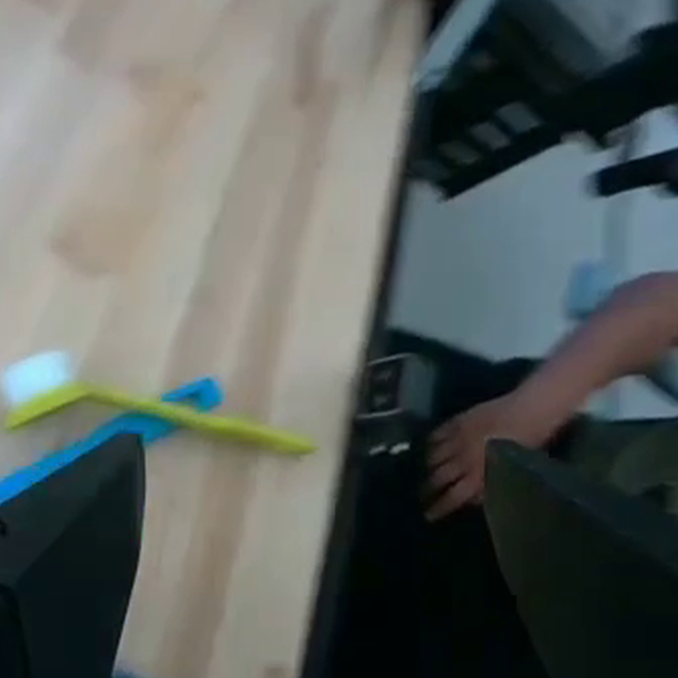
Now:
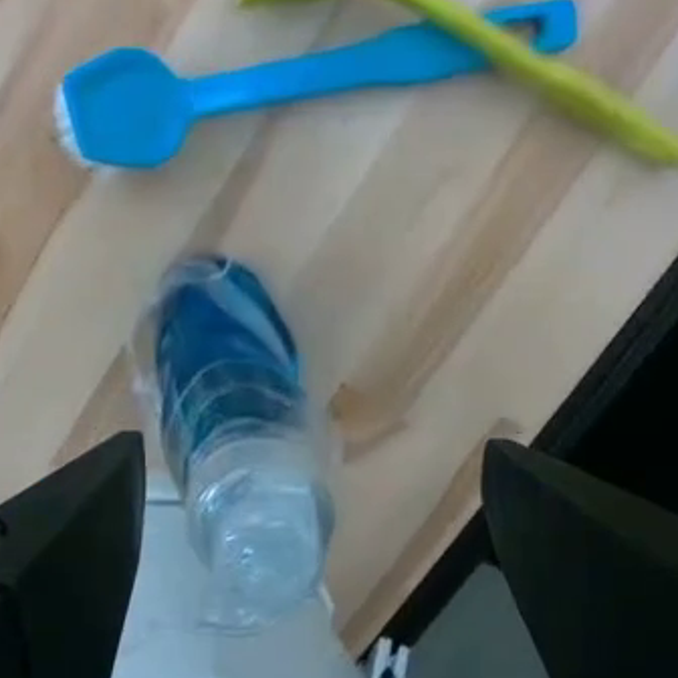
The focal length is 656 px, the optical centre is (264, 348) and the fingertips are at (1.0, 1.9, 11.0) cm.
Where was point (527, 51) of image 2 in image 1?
[195, 412]
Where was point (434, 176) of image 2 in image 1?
[164, 508]
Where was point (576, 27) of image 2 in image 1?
[219, 390]
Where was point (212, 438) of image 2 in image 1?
out of view
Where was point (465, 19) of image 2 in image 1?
[152, 403]
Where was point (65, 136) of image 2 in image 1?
out of view
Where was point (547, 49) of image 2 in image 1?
[207, 408]
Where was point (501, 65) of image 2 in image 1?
[182, 425]
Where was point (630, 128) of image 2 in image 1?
[272, 440]
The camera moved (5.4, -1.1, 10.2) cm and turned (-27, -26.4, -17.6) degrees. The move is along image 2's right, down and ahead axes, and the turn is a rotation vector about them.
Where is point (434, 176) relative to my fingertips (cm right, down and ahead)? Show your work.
In image 1: (164, 508)
Lens distortion: small
Without the rotation = (164, 508) rotated by (27, 26.4, 17.6) degrees = (479, 202)
Shift in x = 479 - 434 = 45 px
Pixels from centre = 479 - 264 = 215 px
Depth = (focal length * move right - pixels from centre * move ahead) / shift = (656 * 5.4 - 215 * 10.2) / 45 = (3542.4 - 2193) / 45 = 1349.4 / 45 = 30.0 cm
Right of the camera = (x - centre x) * depth / focal length = (434 - 264) * 30.0 / 656 = 7.8 cm
Down from the camera = (y - centre y) * depth / focal length = (176 - 348) * 30.0 / 656 = -7.9 cm
Offset = (right, down, depth) - fingertips = (7.8, -7.9, 30.0) - (1.0, 1.9, 11.0) = (6.8, -9.8, 19.0) cm
Is that point where the fingertips would close? no
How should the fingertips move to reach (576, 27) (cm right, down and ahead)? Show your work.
In image 1: (219, 390)
Lens distortion: too large to triangulate
Depth by eye ≈ 27.4 cm
Right of the camera ≈ 13.2 cm
Down from the camera ≈ -13.6 cm
Offset = (right, down, depth) - fingertips = (13.2, -13.6, 27.4) - (1.0, 1.9, 11.0) = (12.2, -15.5, 16.4) cm
Is that point where the fingertips would close? no
